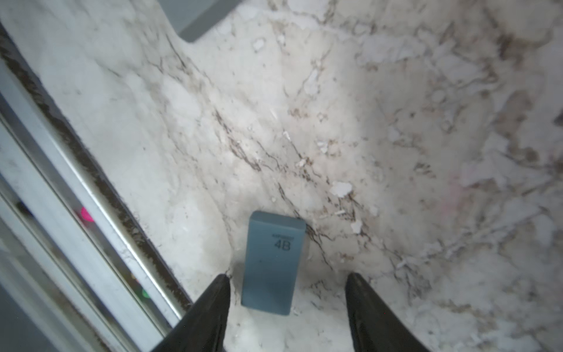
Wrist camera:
<question>Camera-to-matte blue slab eraser at (274, 253) range? Round it.</question>
<answer>About 9 centimetres</answer>
